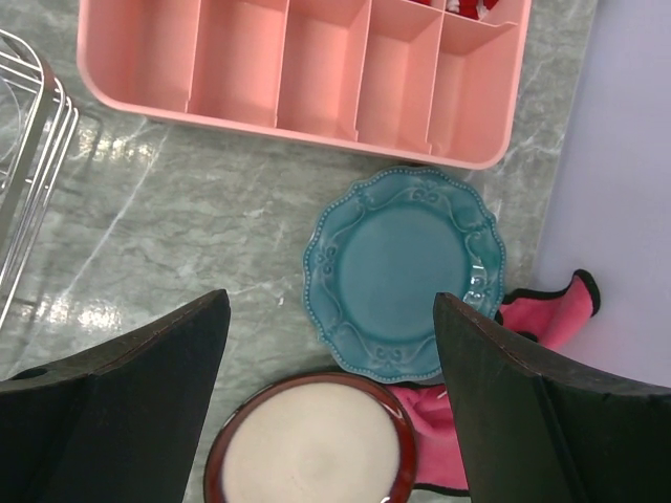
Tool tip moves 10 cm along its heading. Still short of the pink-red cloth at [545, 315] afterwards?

yes

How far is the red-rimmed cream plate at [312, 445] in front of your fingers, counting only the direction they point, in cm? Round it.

3 cm

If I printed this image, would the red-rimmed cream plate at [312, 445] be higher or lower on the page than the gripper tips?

lower

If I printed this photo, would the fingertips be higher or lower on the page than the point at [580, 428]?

higher

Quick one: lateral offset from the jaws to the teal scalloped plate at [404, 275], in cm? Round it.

6 cm right

